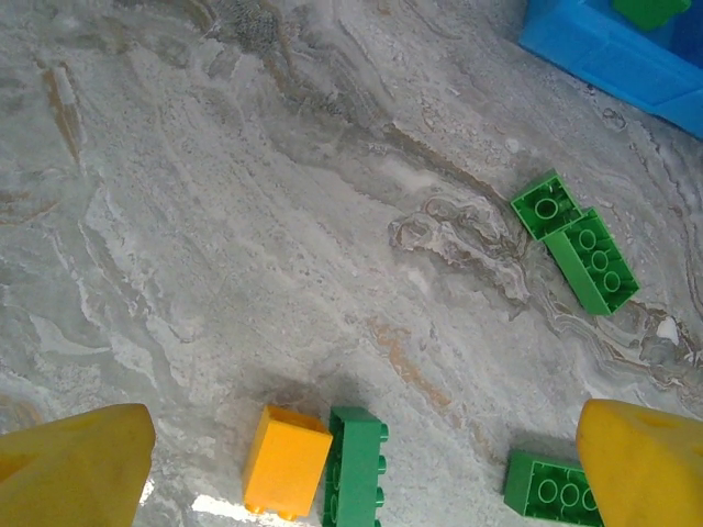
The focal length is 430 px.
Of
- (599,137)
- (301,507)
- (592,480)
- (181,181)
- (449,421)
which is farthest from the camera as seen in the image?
(599,137)

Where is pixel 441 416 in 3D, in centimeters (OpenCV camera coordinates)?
(5.0, 9.1, 25.7)

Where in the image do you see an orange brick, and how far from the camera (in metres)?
[287, 462], 0.199 metres

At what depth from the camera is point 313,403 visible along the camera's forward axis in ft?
0.776

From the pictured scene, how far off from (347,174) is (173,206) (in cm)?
9.8

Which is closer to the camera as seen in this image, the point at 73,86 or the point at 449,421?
the point at 73,86

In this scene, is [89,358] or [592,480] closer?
[592,480]

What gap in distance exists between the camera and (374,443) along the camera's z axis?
0.212m

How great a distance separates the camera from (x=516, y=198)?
27.0cm

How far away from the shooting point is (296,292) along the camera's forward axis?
239 millimetres

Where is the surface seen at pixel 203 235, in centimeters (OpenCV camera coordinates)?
(-8.1, -1.5, 22.8)

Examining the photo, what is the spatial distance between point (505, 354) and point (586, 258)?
0.265 feet

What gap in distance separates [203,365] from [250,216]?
8.2 centimetres

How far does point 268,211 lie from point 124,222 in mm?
73

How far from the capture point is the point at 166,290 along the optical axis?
0.221 meters

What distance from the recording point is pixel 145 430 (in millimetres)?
91

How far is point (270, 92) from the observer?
9.67 inches

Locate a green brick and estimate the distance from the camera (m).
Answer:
(357, 467), 0.209 m

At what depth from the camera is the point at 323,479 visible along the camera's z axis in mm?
229
